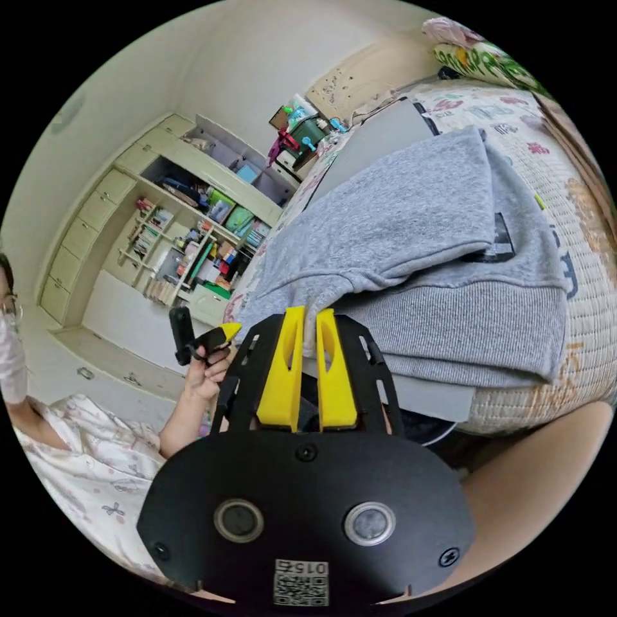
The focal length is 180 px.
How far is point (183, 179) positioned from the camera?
6.778ft

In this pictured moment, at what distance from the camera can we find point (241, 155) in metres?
2.410

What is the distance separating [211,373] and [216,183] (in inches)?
123.70

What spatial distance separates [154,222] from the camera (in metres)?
2.263

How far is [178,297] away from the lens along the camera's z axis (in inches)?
93.52

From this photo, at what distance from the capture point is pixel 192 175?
6.961 ft

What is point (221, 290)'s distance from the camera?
2.777 m

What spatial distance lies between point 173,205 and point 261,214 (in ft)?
4.901

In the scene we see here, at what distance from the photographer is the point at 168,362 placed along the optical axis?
2655 millimetres

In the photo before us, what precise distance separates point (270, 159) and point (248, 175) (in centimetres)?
79.8

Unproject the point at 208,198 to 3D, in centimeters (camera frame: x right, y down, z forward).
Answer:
(-156.6, -185.1, 236.6)

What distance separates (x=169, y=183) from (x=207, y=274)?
1687 mm

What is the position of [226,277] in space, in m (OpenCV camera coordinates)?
(-1.380, -0.621, 2.992)

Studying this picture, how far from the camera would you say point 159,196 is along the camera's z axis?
1.970m

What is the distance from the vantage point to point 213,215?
2.394 meters

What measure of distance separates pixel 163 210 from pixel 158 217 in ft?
0.501

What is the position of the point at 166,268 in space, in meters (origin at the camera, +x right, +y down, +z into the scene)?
(-2.281, -0.741, 2.438)

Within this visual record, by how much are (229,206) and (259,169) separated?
39.39 inches
